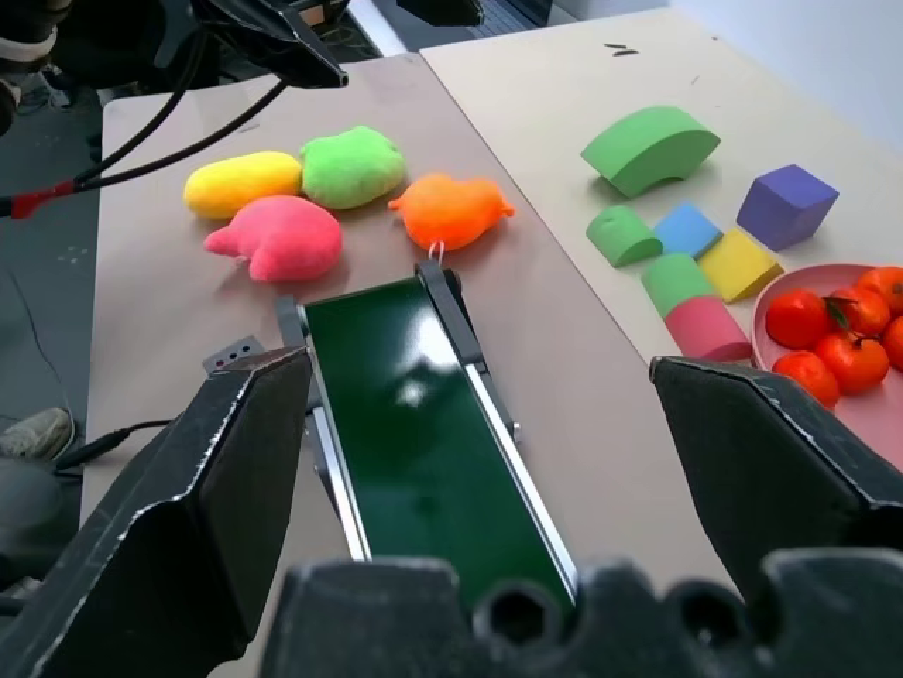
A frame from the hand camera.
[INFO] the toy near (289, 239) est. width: 4 inches
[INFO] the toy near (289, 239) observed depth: 17 inches
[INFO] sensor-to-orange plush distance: 18 inches
